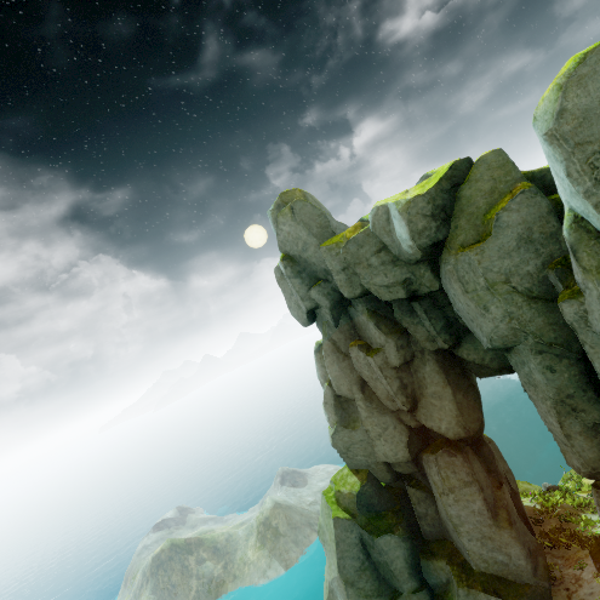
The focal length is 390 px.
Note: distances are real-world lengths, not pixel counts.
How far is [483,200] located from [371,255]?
3898mm

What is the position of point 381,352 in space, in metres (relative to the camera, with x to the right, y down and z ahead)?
(3.29, 2.12, 15.55)

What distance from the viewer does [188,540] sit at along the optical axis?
1968 inches

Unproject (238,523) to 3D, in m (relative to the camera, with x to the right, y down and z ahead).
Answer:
(-9.60, 34.93, 59.08)

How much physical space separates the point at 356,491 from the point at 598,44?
1800 cm

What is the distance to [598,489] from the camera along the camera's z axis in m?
11.0

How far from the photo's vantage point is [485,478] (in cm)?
1597

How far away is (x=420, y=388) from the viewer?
1561 centimetres

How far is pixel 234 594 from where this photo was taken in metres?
43.9

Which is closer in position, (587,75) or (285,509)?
(587,75)

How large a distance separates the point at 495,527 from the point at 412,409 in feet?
18.8

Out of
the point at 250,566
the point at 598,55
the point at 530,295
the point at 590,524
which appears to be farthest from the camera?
the point at 250,566

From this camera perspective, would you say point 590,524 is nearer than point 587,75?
No

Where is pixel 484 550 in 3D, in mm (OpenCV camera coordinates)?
(7504, 10206, 15300)

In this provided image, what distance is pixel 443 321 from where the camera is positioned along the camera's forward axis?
1328cm

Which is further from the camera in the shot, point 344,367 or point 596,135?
point 344,367

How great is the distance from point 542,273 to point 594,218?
259 centimetres

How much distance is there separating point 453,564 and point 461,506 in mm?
2667

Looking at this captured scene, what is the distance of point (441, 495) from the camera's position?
16100 mm

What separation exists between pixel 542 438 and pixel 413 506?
50449mm

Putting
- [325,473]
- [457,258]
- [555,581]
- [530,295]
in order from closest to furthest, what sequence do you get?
1. [530,295]
2. [457,258]
3. [555,581]
4. [325,473]

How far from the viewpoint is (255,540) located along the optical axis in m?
48.1

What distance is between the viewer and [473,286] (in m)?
10.2
